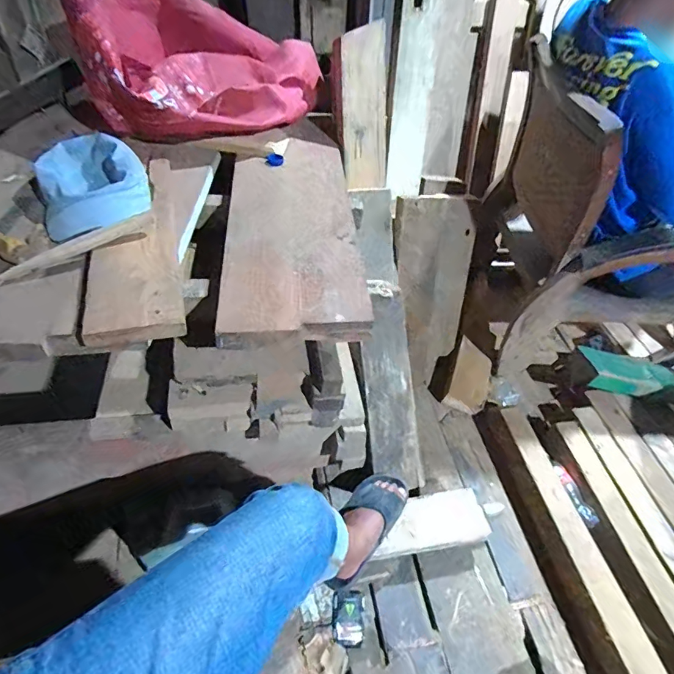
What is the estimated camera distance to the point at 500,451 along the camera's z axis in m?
1.220

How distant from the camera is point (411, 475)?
1.111 meters

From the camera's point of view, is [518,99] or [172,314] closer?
[172,314]

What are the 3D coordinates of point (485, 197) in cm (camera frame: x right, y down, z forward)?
(46.1, -43.2, 139.2)

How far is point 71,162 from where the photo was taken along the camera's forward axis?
77.1 centimetres

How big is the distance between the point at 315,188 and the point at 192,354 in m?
0.403

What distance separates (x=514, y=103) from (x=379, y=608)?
1450mm

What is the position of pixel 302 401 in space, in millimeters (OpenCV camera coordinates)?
(-55, 103, 722)

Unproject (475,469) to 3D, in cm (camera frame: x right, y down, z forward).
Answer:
(37.6, 36.0, 122.7)

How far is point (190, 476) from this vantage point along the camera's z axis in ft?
3.461

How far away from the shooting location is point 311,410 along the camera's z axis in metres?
0.723

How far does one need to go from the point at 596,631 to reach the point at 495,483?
36.0 cm

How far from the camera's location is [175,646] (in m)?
0.430

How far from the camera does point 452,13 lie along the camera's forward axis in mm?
1027

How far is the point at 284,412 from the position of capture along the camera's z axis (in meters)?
0.722

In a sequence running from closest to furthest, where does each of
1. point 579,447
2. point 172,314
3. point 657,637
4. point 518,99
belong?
point 172,314, point 657,637, point 579,447, point 518,99

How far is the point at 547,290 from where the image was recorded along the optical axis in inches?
42.71

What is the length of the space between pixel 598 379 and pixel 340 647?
923 mm

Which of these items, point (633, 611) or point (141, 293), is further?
point (633, 611)

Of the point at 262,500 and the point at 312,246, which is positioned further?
the point at 312,246

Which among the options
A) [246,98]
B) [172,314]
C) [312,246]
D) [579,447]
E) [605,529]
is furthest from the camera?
[579,447]

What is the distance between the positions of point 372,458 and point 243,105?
0.800 m

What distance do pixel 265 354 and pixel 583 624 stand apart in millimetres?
920
